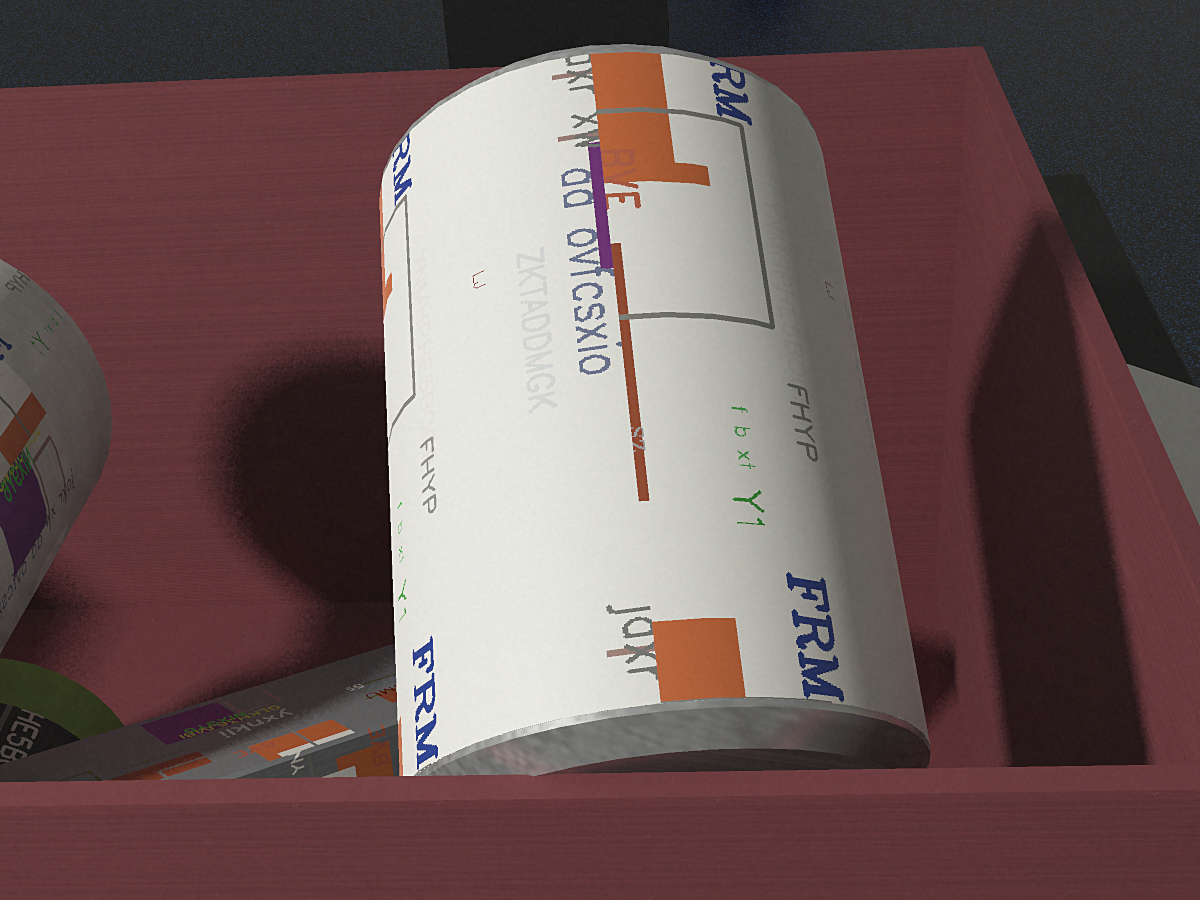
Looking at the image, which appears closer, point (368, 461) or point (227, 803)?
point (227, 803)

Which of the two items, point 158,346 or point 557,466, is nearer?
point 557,466

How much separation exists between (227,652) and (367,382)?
95 mm

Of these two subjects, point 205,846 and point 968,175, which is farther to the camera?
point 968,175

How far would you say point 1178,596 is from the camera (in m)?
0.24

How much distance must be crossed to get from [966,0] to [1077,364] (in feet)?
9.23

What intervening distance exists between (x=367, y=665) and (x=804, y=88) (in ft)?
0.59

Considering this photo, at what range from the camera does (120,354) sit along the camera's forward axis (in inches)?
18.49

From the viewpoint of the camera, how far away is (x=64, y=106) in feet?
1.41

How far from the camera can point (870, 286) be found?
44.9cm

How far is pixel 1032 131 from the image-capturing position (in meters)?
2.44

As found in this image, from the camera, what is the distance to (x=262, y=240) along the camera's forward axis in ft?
1.47

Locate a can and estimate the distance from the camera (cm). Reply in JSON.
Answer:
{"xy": [632, 435], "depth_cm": 21.8}

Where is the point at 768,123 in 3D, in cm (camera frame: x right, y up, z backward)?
(2.5, 4.9, -25.2)

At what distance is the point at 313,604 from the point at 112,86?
0.17 metres

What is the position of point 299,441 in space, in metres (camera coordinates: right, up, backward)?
(-0.087, 0.002, -0.483)

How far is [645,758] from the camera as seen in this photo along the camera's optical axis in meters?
0.20

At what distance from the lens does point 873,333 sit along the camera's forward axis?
45.7cm
